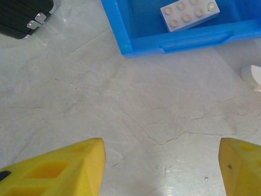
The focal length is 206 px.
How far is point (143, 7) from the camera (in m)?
0.261
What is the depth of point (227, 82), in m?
0.255
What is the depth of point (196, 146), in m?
0.249
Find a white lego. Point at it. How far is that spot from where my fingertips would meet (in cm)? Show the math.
Where the fingertips would meet: at (161, 149), depth ~ 9.3 cm
White lego: at (190, 9), depth ~ 24.0 cm
Forward = object depth - fingertip depth = 24.0 - 9.3 = 14.7 cm
Right of the fingertips ~ 3.5 cm
Down from the fingertips ~ -10.8 cm
Total distance = sqrt(forward**2 + right**2 + down**2) = sqrt(14.7**2 + 3.5**2 + (-10.8)**2) = 18.6 cm
